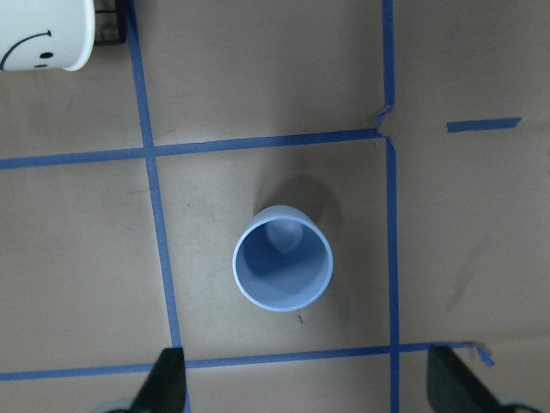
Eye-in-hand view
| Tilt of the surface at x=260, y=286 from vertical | 4 degrees |
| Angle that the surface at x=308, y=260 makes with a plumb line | 8 degrees |
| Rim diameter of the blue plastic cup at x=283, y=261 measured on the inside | 73 mm |
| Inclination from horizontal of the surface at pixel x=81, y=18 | 29 degrees |
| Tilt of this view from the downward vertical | 12 degrees |
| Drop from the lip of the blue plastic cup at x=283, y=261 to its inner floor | 100 mm |
